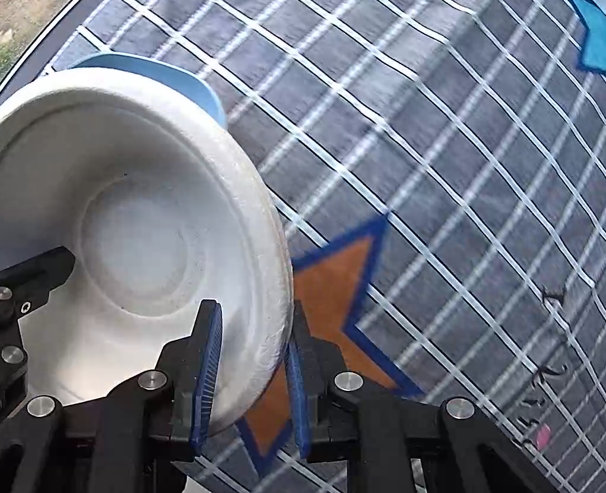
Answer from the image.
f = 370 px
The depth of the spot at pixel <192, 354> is 8.9 centimetres.
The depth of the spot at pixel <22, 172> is 11.5 centimetres.
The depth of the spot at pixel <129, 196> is 14.6 centimetres.
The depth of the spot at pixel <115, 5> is 21.5 centimetres.
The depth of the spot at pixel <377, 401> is 7.6 centimetres.
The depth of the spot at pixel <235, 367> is 11.2 centimetres.
